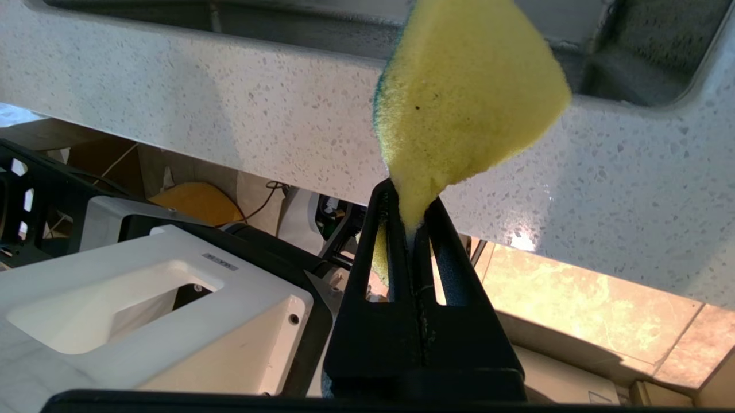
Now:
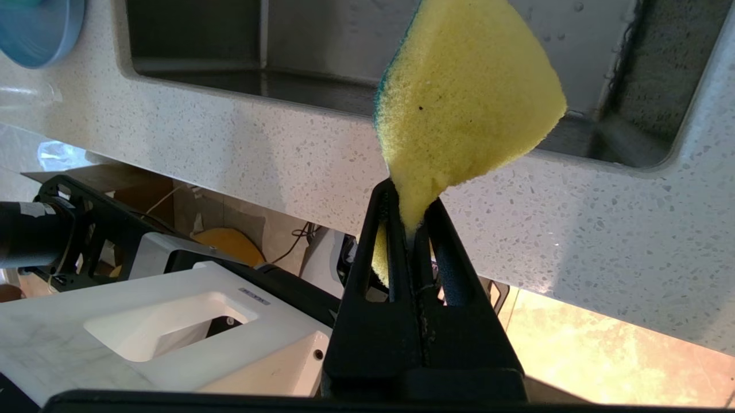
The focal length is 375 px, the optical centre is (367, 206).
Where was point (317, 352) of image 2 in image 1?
[292, 317]
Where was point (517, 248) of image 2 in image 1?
[506, 204]
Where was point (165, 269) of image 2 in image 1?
[119, 237]
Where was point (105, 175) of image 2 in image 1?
[58, 130]
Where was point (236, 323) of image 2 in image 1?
[205, 291]
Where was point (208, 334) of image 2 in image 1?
[174, 305]
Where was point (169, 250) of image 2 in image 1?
[121, 216]
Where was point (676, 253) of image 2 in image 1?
[685, 204]
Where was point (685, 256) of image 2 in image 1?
[695, 207]
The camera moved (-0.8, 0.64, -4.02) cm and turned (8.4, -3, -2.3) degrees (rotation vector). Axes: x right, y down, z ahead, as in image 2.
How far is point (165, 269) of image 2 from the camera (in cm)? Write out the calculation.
Match in image 1: (119, 237)
Lens distortion: small
With the camera's turn undone = (119, 237) rotated by (-8.4, 3, 2.3) degrees = (139, 282)
Shift in x = 139 - 165 = -26 px
Pixels from centre = 139 - 367 = -228 px
Depth = (focal length * move right - pixels from centre * move ahead) / shift = (375 * (-0.8) - (-228) * (-4.02)) / (-26) = (-300 - 916.56) / (-26) = -1216.56 / (-26) = 46.8 cm
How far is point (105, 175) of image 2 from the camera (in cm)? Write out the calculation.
Match in image 1: (58, 130)
Lens distortion: small
With the camera's turn undone = (58, 130) rotated by (-8.4, 3, 2.3) degrees = (97, 177)
Shift in x = 97 - 105 = -8 px, too small to triangulate
Depth ~ 151.0 cm
